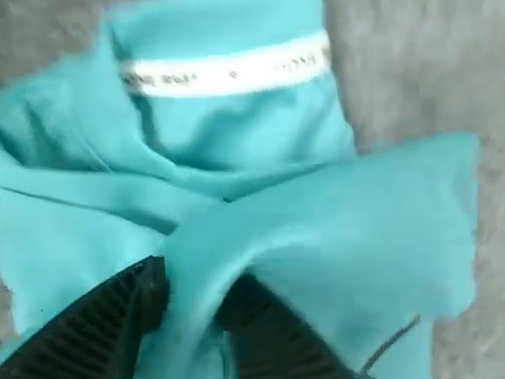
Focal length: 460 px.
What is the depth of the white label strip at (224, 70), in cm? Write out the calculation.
Real size ≈ 6.7 cm
Edge pixels: (124, 86), (330, 55)
Size in the image = √((330 - 124)² + (86 - 55)²) = 208 px
Distance = focal length · real size / size in the image = 460 · 6.7 / 208 = 14.8 cm
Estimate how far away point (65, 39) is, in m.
0.15
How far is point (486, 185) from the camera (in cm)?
17.8
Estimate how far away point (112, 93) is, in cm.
14.1
